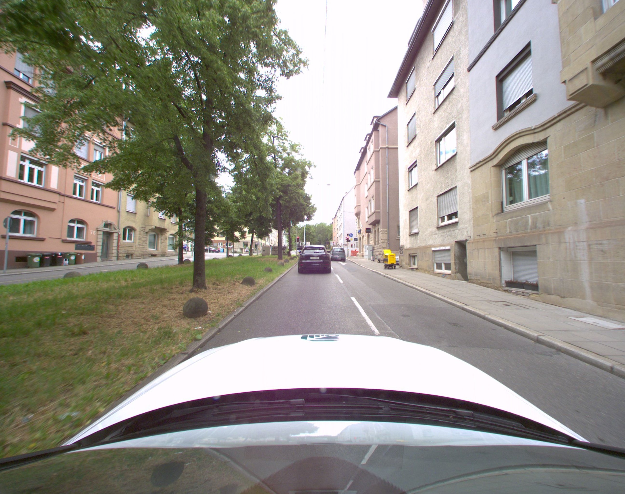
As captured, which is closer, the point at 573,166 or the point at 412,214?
the point at 573,166

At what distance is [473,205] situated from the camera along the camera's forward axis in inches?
386

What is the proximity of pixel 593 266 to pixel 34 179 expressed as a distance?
29.9 meters

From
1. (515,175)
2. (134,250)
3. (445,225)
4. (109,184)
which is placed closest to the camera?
(109,184)

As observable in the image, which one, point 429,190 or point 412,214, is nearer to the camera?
point 429,190

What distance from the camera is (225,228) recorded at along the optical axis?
2124 cm

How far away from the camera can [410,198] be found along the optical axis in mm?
16331

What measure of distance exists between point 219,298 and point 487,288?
9.08 meters

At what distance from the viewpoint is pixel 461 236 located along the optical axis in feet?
34.4

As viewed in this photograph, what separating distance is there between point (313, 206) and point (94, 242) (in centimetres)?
2159

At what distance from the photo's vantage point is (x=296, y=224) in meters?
28.2

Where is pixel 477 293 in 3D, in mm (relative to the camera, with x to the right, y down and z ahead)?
(5363, 1576, 7823)

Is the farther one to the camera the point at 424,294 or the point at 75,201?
the point at 75,201

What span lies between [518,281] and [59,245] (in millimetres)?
26727

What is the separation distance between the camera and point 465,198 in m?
10.3

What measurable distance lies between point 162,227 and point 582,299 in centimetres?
3213

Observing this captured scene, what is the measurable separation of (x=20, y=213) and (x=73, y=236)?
10.8 feet

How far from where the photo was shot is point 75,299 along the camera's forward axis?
5.03 metres

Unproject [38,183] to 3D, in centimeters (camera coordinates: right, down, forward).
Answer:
(-1863, -408, 1566)

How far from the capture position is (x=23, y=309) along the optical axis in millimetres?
4122

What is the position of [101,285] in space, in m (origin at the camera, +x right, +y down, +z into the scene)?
(-6.52, 1.20, 7.08)

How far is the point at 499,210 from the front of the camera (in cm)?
853

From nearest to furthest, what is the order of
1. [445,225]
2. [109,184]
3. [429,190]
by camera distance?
[109,184] < [445,225] < [429,190]
